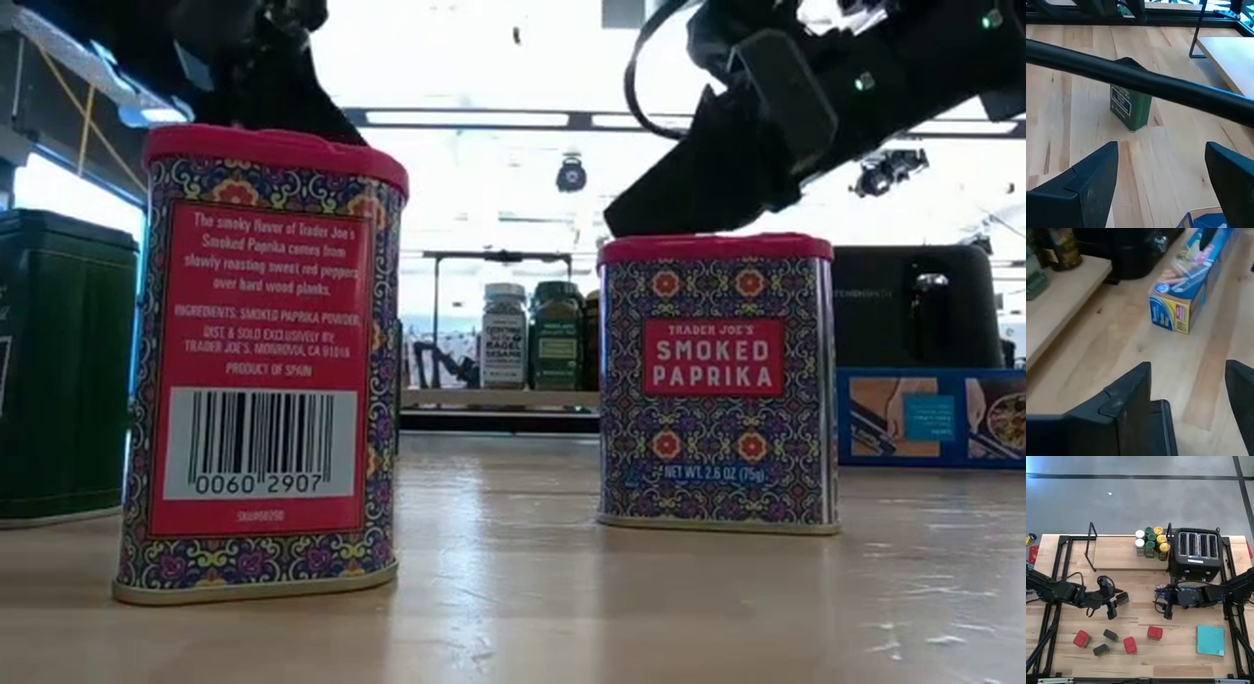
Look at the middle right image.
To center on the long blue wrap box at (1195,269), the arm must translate right.
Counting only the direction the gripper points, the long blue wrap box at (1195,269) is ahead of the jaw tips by 0.232 m.
